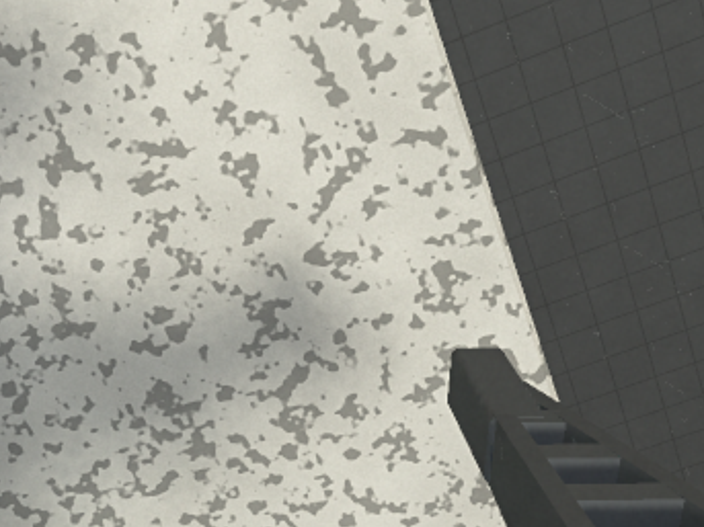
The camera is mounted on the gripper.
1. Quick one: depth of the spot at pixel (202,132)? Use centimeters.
23.6 centimeters
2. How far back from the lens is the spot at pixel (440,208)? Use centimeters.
25.7 centimeters
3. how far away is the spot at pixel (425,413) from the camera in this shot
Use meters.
0.283 meters
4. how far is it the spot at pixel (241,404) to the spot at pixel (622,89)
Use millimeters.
871 millimeters
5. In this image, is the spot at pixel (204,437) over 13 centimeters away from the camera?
yes
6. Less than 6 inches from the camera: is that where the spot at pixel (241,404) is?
no
